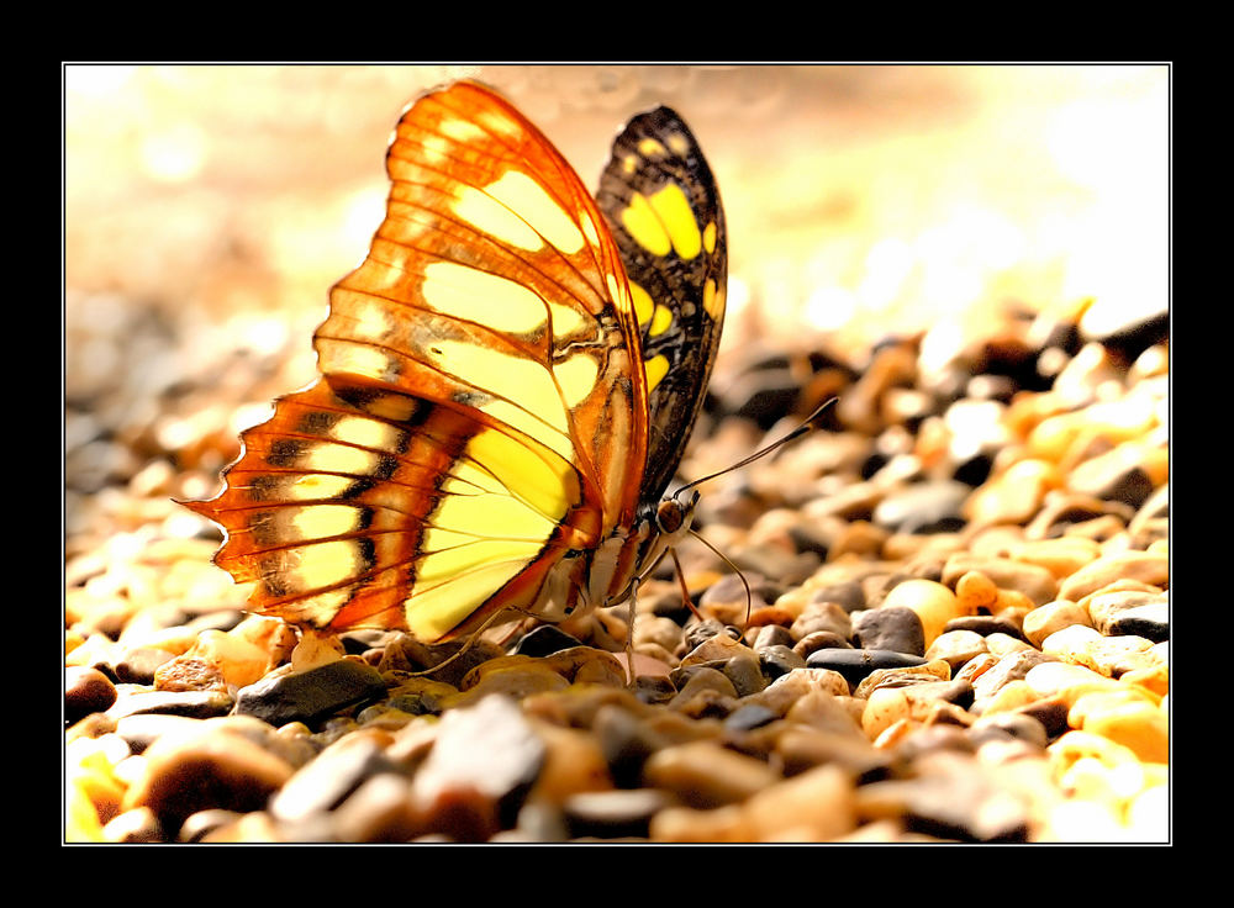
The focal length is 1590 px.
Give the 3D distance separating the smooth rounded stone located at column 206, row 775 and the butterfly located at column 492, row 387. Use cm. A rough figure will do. About 5 cm, straight-line.
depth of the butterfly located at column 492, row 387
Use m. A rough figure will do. I'd estimate 0.17 m.
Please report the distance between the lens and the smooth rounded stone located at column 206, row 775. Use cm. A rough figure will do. 15 cm from the camera.
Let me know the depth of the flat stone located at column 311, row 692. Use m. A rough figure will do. Maybe 0.16 m.
